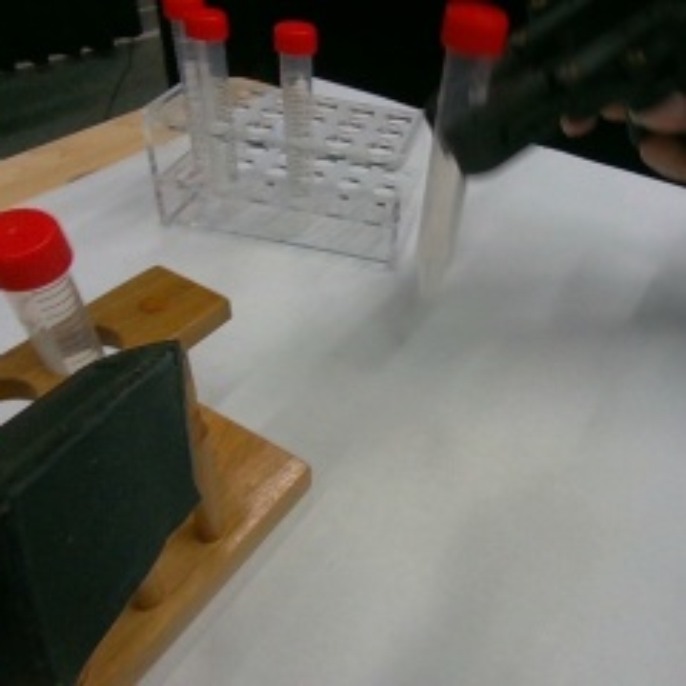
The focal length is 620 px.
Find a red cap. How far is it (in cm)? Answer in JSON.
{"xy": [18, 241], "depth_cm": 15.2}
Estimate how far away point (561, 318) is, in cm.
36.9
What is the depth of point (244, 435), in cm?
26.0
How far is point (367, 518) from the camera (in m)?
0.254
